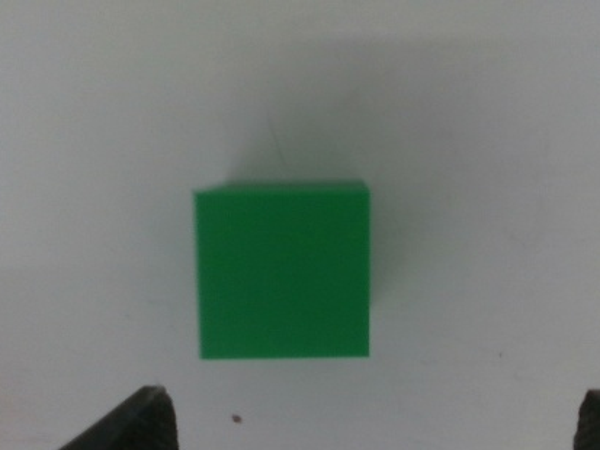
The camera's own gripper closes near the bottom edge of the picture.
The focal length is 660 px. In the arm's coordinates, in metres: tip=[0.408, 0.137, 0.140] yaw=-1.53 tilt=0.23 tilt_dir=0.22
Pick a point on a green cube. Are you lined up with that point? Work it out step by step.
Green cube: at (284, 272)
Where the gripper would land: (372, 326)
Offset right in the image ≈ -0.026 m
Offset up in the image ≈ 0.017 m
Image right, in the arm's axes = (cos(yaw), sin(yaw)) = (cos(-1.53), sin(-1.53)) = (0.041, -0.999)
Image up, in the arm's axes = (-sin(yaw), cos(yaw)) = (0.999, 0.041)
Move = offset right × image right + offset up × image up = -0.026 × (0.041, -0.999) + 0.017 × (0.999, 0.041) = (0.016, 0.027) m
Goal = tip + move = (0.408, 0.137) + (0.016, 0.027) = (0.424, 0.164) m
Length of the move = √(0.016² + 0.027²) = 0.031 m
Lined up (within 0.02 m)? 0.031 ≥ 0.02, so no
